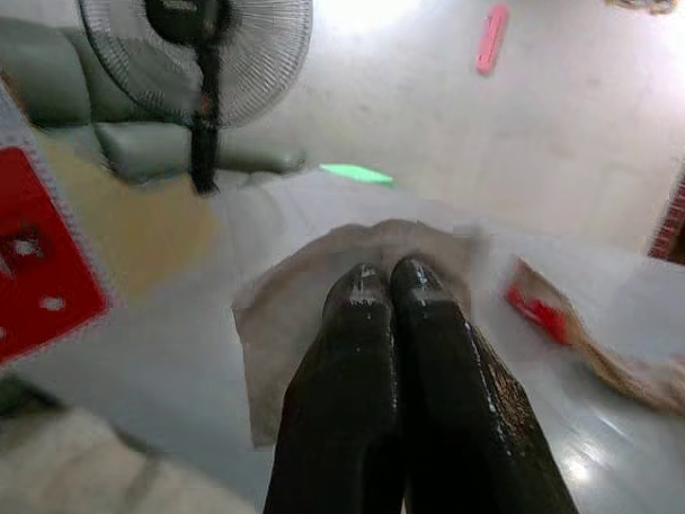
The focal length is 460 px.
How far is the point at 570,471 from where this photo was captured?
27.7 cm

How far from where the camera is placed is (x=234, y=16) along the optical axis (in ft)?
2.739

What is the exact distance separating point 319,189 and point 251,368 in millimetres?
696

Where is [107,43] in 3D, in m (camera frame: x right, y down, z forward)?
(-0.418, -0.381, 0.807)

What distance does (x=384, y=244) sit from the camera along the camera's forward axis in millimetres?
106

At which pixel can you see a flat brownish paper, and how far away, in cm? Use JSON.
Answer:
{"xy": [290, 309], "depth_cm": 11.1}

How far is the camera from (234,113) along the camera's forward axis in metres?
0.879

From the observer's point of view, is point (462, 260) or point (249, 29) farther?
point (249, 29)

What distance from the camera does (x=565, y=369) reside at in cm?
38.7

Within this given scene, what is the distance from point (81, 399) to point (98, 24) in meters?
0.782

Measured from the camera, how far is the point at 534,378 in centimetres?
36.5

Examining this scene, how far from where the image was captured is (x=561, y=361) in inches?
15.74

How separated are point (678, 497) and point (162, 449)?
11.75 inches

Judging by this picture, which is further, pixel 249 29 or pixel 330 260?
pixel 249 29

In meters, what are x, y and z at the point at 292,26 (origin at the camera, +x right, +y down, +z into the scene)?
(-0.087, -0.404, 0.792)

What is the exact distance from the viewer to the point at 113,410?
0.254 meters

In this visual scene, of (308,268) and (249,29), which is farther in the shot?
(249,29)

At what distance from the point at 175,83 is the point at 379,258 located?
90.8 centimetres
